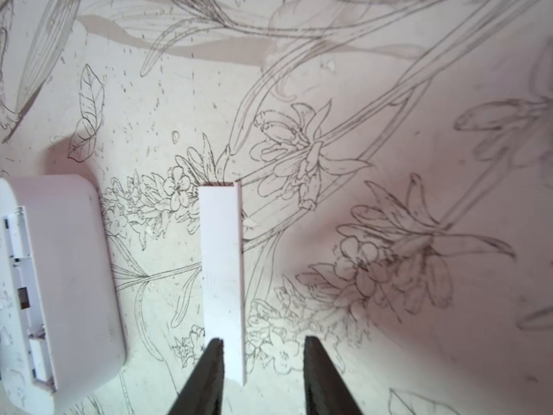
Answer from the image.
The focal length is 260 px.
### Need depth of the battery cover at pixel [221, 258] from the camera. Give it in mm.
Approximately 136 millimetres.

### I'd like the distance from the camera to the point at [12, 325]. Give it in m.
I'd say 0.156 metres.

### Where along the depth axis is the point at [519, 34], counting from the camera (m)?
0.081 metres.

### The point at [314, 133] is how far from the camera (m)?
I'd estimate 0.110 metres.

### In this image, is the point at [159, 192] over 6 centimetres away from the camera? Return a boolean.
True

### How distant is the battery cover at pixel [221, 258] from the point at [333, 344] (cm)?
Best guess: 6.4 centimetres.

